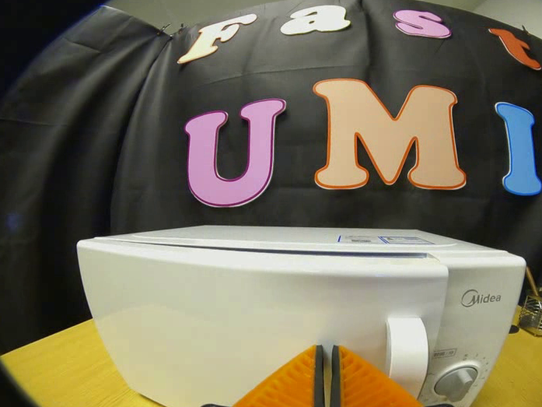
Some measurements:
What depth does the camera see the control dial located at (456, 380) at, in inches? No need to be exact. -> That's 4 inches.
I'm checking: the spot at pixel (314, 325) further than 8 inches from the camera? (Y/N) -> N
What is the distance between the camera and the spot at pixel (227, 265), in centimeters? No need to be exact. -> Depth: 14 centimeters.
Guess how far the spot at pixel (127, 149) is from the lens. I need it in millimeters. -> The camera is 771 millimeters from the spot at pixel (127, 149).
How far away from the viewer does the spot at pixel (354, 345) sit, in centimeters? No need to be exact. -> Close to 12 centimeters.
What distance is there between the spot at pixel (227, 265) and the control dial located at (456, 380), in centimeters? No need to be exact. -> That's roughly 18 centimeters.
